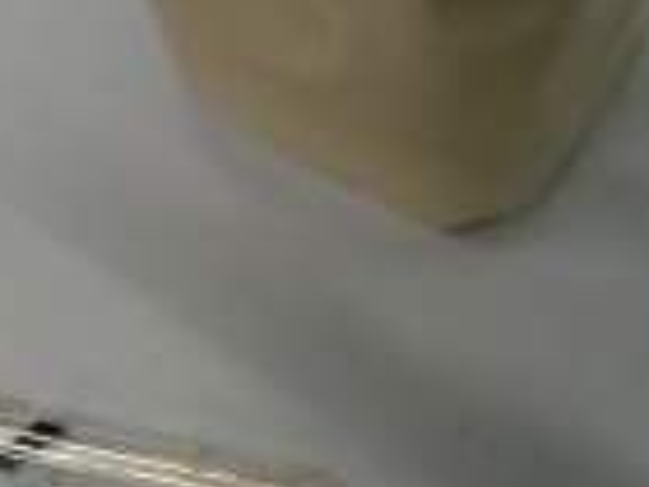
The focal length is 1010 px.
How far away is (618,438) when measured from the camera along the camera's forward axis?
17.2 centimetres

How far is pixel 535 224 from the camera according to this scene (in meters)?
0.188

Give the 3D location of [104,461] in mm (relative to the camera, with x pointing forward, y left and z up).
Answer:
(177, 39, -38)

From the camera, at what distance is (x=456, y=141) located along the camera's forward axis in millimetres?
158

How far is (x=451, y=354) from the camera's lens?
0.591ft

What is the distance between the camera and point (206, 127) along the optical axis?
0.666 ft

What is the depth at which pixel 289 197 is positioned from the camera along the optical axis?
0.195 m

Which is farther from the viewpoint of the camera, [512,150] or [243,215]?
[243,215]

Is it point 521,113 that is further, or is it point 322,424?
point 322,424

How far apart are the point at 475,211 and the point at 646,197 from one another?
0.032 m

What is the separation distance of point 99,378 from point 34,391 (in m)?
0.013

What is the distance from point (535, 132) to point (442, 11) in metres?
0.039

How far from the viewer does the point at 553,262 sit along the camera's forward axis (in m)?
0.185

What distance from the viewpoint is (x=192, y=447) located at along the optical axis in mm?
179

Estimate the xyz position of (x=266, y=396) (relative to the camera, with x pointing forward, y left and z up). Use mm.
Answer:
(181, 11, -27)

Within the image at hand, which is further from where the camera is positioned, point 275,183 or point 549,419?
point 275,183

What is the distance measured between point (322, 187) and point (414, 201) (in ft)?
0.070

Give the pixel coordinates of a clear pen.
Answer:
(104,461)
